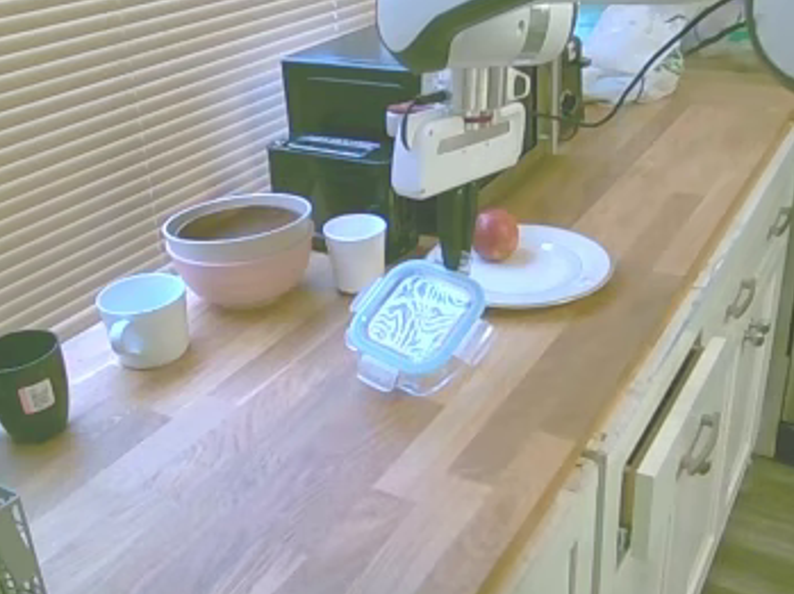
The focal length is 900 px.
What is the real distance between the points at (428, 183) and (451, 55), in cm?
15.0
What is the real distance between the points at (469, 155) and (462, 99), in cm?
6.7
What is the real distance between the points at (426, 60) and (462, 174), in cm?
18.7
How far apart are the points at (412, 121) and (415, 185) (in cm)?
6.0
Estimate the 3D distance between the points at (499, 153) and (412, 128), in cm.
14.6
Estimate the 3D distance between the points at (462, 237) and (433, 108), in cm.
15.3
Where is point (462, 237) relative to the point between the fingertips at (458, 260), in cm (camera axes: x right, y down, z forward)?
0.3, -2.4, -2.3
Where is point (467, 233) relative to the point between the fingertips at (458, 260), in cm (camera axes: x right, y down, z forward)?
0.9, -2.9, -1.8
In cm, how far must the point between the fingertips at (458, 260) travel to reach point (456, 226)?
4.7
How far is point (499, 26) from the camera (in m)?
0.761
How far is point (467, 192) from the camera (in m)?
0.949
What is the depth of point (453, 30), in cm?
71.8
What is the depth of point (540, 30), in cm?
77.9
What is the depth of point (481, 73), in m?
0.872
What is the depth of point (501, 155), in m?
0.973
